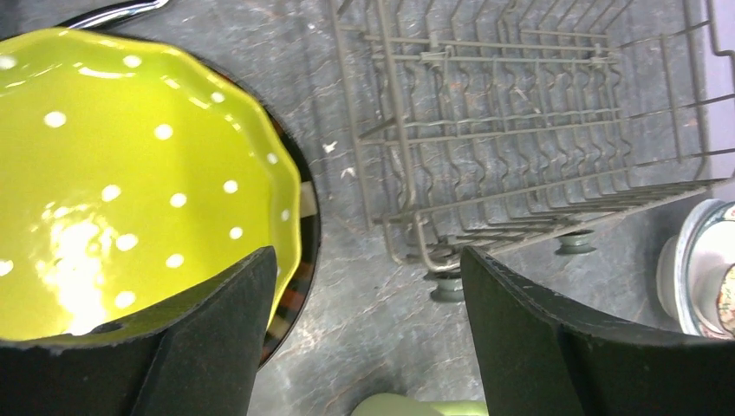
Compared with the dish rack at (510, 139), the plate at (129, 182) sits to the left in the photo.
the dish rack at (510, 139) is the destination; in depth from the camera, the plate at (129, 182) goes farther
